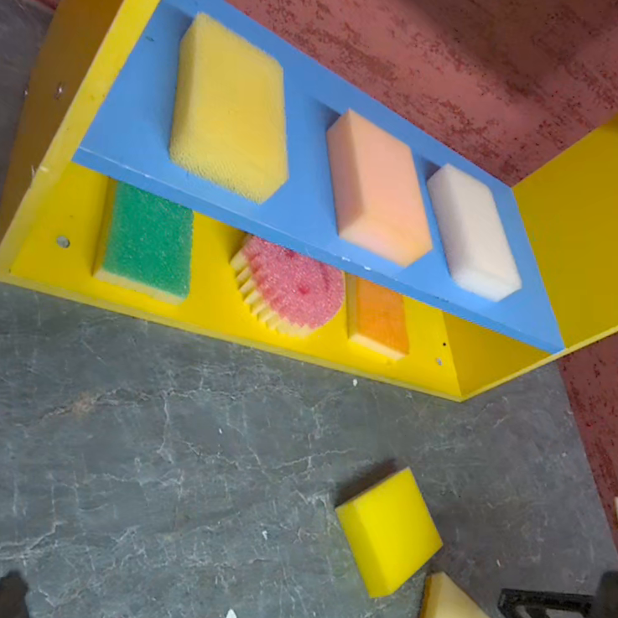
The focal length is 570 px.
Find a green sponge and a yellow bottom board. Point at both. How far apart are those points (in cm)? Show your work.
Green sponge: at (147, 237), depth ≈ 44.1 cm
Yellow bottom board: at (52, 269), depth ≈ 40.2 cm
Difference across the image ≈ 6.1 cm
Depth difference = 44.1 − 40.2 = 3.9 cm
Distance = √(difference across the image² + depth difference²) = √(6.1² + 3.9²) = 7.2 cm
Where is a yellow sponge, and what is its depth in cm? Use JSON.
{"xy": [231, 76], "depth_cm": 36.5}
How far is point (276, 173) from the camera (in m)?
0.352
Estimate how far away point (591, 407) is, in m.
0.888
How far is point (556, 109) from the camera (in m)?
0.721
